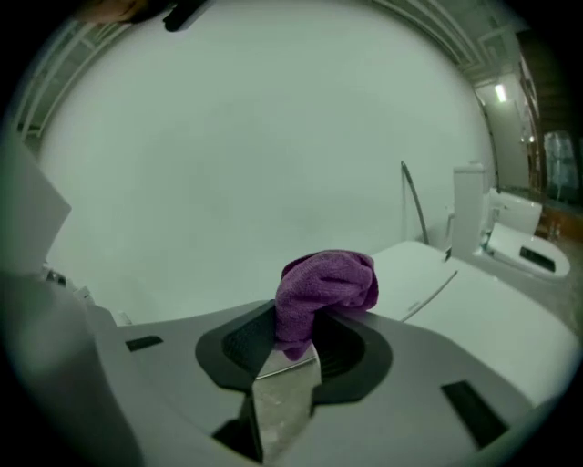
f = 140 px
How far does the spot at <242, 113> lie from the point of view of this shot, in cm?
Depth: 40.8 cm.
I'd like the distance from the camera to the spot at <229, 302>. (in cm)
Roughly 56.1 cm.
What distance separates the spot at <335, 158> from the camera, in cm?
Roughly 50.5 cm from the viewpoint.
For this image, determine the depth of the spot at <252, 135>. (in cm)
I'd say 43.6 cm.
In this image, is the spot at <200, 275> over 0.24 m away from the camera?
yes
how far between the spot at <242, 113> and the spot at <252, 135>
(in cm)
They're about 10.5 cm apart.
